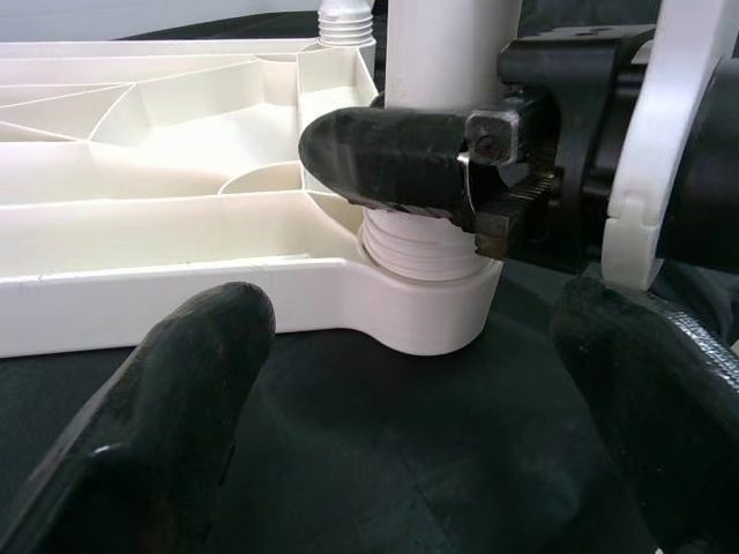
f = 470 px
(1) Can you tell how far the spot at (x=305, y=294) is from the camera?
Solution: 14.1 cm
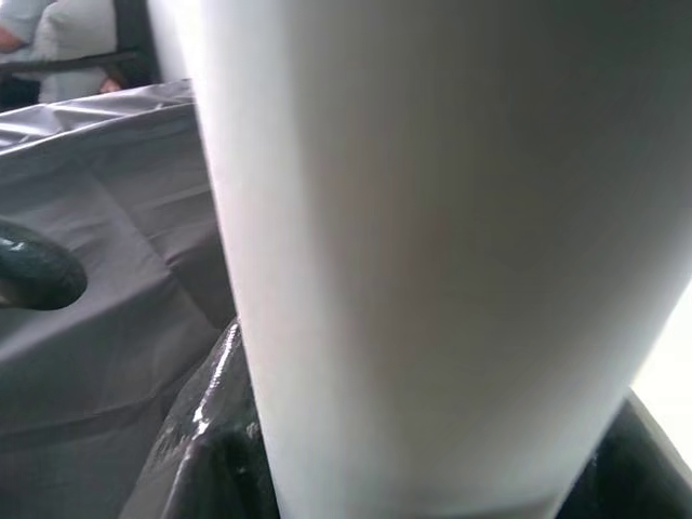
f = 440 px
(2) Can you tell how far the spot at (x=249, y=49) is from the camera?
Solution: 4.1 cm
